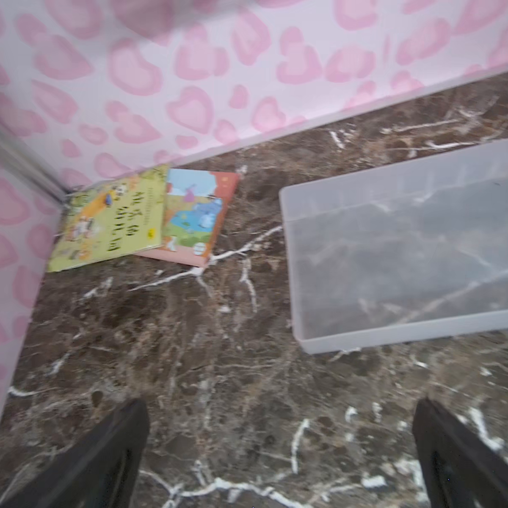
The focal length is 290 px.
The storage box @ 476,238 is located 31.6 centimeters from the end effector's fingertips.
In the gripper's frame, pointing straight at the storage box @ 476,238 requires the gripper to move down.
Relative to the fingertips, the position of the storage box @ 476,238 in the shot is higher.
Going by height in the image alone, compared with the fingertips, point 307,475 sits lower.
